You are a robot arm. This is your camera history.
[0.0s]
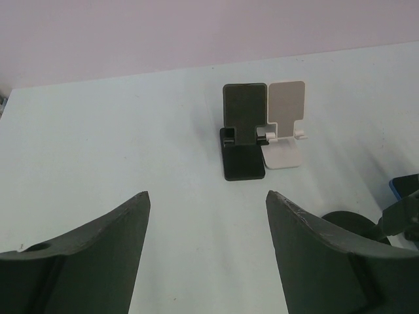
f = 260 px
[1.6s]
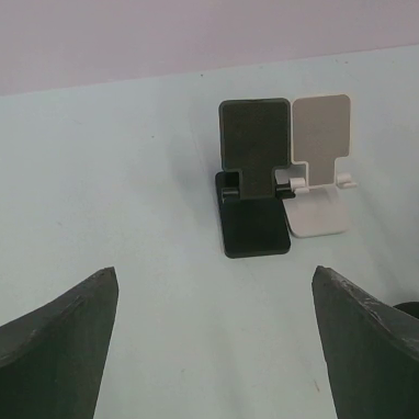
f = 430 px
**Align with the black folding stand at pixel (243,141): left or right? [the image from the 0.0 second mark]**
The answer is right.

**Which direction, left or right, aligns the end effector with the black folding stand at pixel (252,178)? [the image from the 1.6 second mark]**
right

